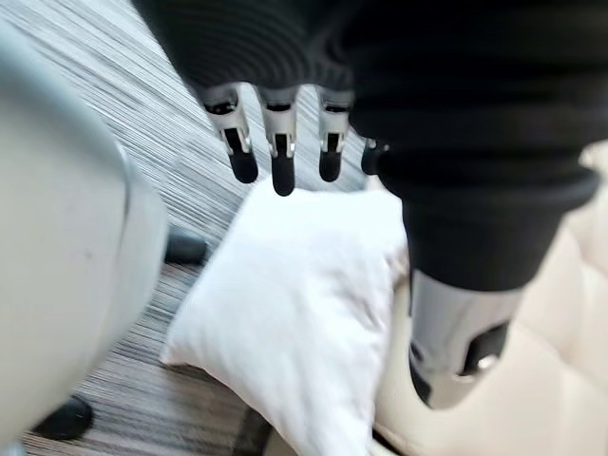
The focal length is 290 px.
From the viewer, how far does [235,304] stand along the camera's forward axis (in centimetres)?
41.8

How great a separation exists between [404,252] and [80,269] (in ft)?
1.118

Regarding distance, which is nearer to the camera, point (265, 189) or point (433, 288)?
point (433, 288)

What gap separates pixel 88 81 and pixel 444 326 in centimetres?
70.4

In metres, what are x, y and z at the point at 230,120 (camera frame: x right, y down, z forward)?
(-0.037, -0.053, 0.132)

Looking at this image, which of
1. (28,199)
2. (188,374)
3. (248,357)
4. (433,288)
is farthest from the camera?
(188,374)

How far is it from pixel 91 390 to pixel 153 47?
0.656 metres

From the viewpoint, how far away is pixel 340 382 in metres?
0.332

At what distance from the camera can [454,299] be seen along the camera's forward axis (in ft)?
0.220

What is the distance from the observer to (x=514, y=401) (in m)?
0.404

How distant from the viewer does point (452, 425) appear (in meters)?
0.352

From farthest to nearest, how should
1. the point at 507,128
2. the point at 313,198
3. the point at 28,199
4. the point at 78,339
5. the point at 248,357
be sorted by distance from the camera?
the point at 313,198, the point at 248,357, the point at 78,339, the point at 28,199, the point at 507,128

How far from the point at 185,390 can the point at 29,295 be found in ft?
1.624

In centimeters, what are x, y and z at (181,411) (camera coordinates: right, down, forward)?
(-24.6, 33.5, 54.5)

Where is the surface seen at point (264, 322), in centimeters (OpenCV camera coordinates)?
(-6.3, 11.5, 37.8)

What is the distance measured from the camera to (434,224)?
0.202ft

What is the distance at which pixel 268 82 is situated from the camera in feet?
0.247

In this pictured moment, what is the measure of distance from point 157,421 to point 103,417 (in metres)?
0.087

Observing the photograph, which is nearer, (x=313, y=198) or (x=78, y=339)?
(x=78, y=339)

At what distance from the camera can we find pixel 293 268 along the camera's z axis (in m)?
0.395

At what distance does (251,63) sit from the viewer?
0.070 m

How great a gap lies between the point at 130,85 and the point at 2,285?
0.570m

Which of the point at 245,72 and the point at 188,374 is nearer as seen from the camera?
the point at 245,72
